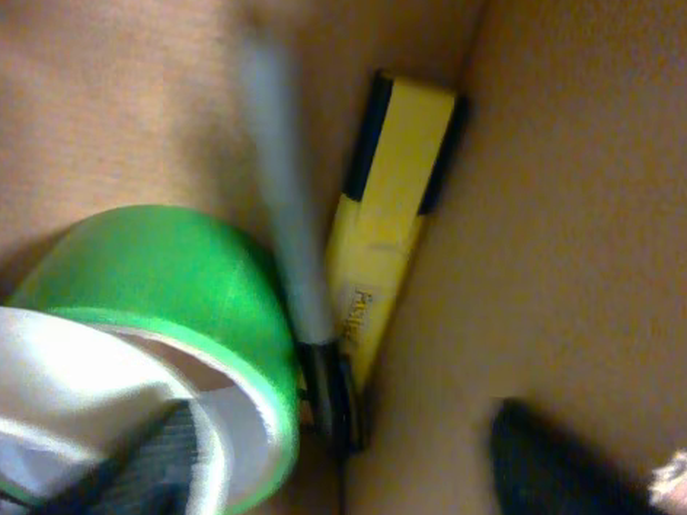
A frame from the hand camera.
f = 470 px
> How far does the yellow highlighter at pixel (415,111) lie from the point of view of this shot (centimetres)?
Close to 11.4 cm.
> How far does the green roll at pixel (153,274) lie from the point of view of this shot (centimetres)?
Close to 11.0 cm.
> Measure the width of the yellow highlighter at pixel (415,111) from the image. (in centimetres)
Around 2.4 cm, I'd say.
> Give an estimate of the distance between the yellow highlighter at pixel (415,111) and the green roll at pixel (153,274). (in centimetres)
Approximately 7.3 cm.
